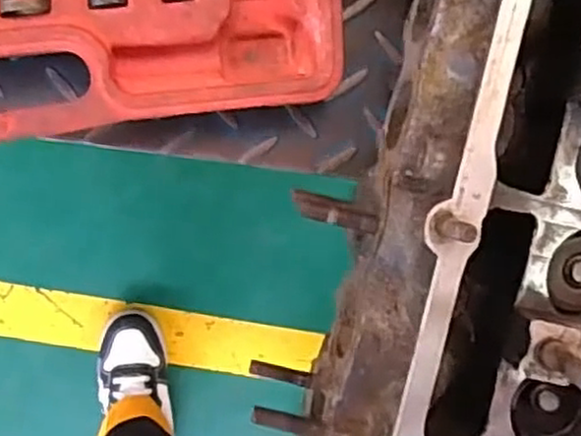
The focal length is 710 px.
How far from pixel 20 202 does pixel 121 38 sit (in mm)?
777

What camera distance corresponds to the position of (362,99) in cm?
35.7

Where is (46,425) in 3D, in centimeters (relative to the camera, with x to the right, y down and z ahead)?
(-38.9, 33.0, 110.4)

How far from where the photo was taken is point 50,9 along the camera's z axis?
30.8 cm

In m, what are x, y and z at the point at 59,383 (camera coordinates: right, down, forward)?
(-0.361, 0.258, 1.082)

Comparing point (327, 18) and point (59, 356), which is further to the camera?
point (59, 356)

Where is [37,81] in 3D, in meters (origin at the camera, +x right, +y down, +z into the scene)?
(-0.127, -0.069, 0.340)

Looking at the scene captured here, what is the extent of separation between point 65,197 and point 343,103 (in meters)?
0.762

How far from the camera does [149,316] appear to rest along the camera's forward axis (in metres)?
1.041

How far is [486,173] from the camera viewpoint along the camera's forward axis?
22.7 cm

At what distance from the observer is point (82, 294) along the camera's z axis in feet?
3.446

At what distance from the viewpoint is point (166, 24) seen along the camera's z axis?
0.315m

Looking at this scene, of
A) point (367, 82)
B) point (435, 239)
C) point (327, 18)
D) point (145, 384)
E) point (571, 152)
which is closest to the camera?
point (435, 239)

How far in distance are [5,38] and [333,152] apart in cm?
16.6

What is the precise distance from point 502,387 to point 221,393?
2.775ft

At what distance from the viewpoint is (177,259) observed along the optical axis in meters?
1.073

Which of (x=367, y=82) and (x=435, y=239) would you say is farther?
(x=367, y=82)

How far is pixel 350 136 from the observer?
356 millimetres

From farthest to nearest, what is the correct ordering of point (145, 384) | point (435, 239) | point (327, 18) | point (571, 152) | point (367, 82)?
point (145, 384) → point (367, 82) → point (327, 18) → point (571, 152) → point (435, 239)

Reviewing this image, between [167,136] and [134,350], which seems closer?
[167,136]

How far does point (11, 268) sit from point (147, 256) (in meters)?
0.210

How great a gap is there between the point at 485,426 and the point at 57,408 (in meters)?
0.976

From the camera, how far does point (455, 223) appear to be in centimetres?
22.8
